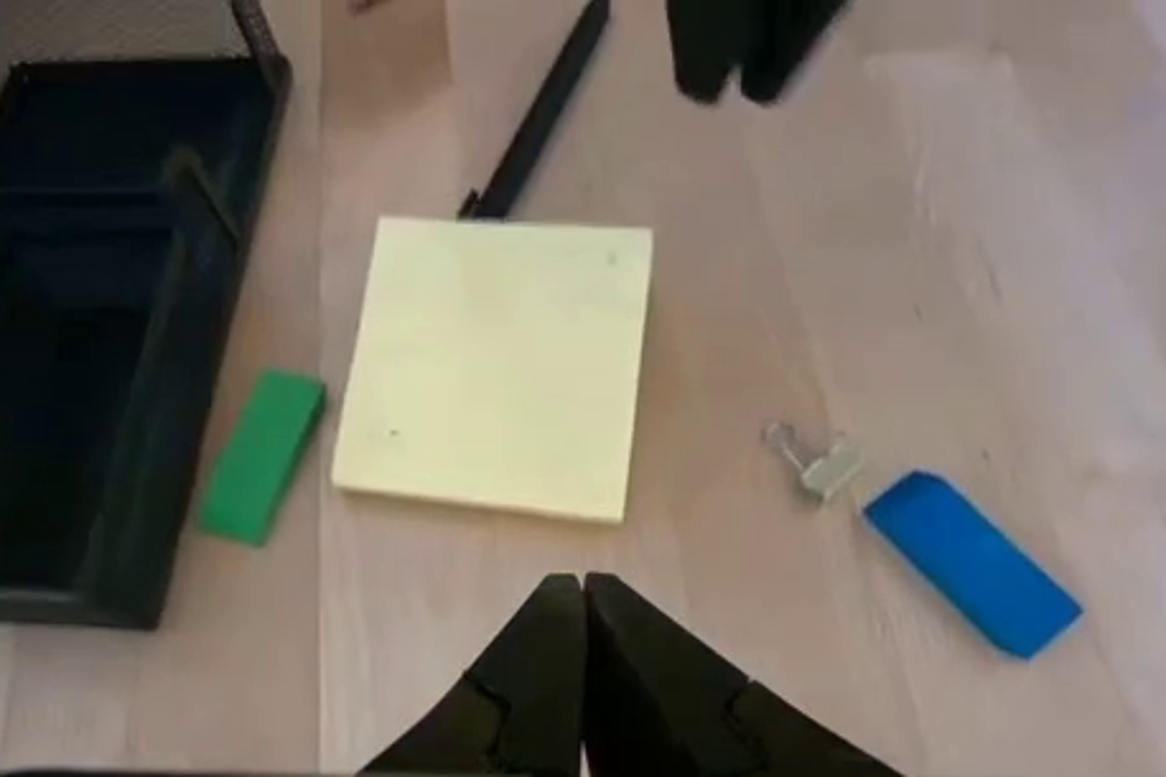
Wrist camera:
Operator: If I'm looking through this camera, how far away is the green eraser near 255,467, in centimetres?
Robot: About 22.8 centimetres
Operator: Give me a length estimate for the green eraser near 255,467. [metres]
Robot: About 0.050 metres
